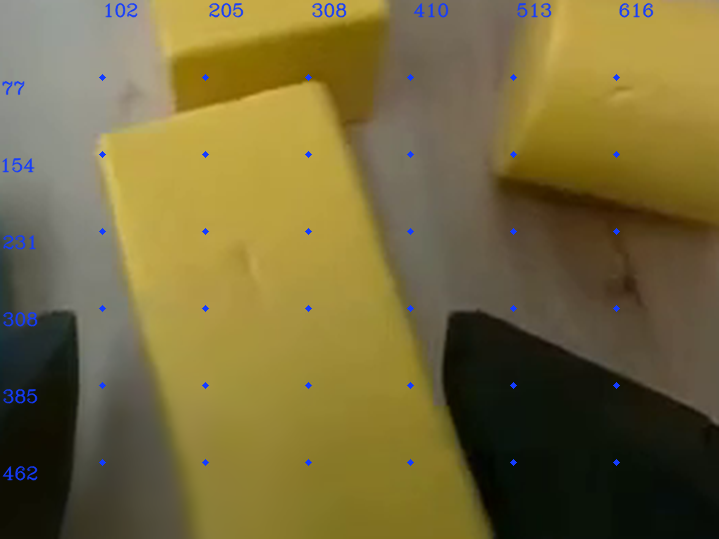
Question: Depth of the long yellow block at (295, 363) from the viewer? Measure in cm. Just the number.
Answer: 9.8

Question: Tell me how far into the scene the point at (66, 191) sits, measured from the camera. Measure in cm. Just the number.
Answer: 13.2

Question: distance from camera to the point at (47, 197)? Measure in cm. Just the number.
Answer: 13.1

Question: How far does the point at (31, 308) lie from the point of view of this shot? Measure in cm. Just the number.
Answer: 12.5

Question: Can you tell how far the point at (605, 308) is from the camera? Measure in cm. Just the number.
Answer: 13.9

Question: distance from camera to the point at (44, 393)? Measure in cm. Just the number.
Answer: 8.7

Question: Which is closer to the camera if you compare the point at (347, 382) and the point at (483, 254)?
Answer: point at (347, 382)

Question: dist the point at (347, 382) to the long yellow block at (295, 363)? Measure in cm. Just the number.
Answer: 0.6

